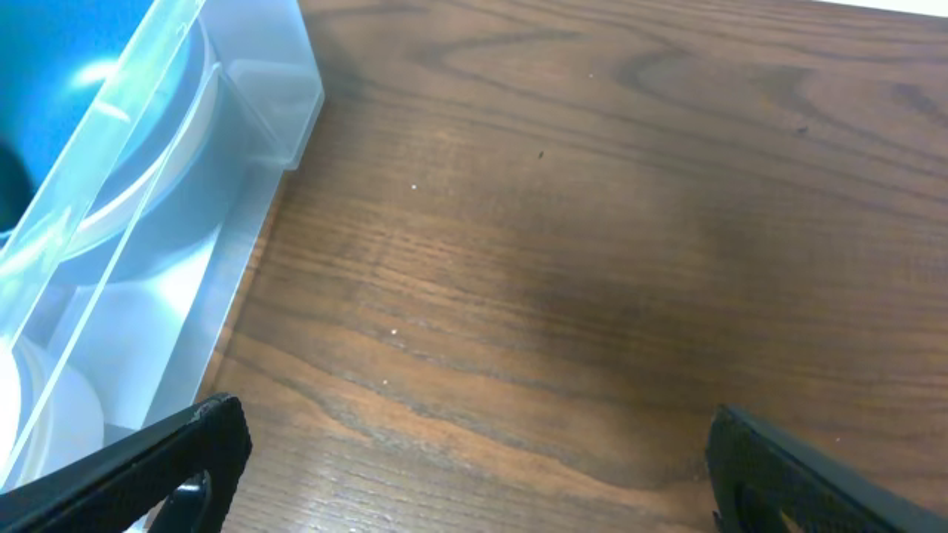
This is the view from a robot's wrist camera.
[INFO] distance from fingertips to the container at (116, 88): 6.5in
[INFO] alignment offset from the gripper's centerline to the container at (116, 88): left by 4.7in, up by 2.3in
